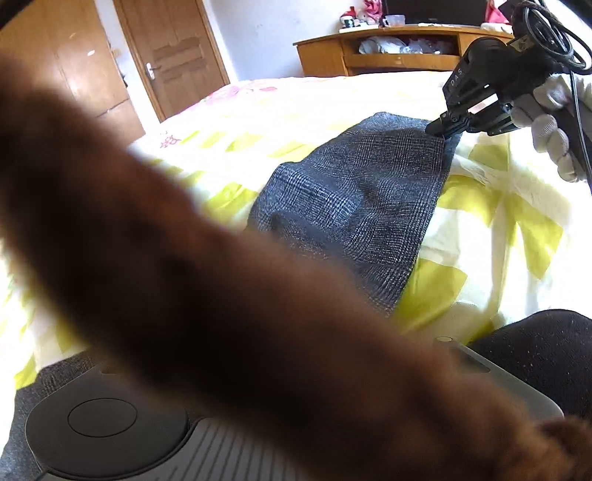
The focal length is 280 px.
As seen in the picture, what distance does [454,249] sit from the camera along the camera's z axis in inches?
6.68

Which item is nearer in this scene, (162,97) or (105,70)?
(105,70)

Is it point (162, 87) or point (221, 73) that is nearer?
point (162, 87)

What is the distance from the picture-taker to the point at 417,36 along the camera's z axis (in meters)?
0.875

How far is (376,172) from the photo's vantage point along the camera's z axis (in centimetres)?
25.7

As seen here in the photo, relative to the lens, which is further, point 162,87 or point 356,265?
point 162,87

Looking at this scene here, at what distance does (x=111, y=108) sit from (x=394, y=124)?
88.25 inches

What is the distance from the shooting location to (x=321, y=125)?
1.288ft

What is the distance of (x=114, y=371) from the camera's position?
0.065 meters

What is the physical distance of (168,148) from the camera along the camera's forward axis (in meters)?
0.557

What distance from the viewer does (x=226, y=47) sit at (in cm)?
237.9

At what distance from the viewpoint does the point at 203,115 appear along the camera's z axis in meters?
0.707

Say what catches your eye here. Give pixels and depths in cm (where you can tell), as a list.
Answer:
- dark-clad leg (537, 352)
- wooden door (174, 56): 210.5 cm
- blurred brown fuzzy strip (185, 259)
- wooden desk (389, 48): 95.7 cm

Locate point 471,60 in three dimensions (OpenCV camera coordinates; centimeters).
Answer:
(13.8, -15.6, 14.9)

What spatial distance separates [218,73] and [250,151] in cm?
296.5

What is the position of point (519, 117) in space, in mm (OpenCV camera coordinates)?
(194, -121, 163)

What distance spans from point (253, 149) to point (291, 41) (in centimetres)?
218.1

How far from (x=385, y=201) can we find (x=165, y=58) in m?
3.040
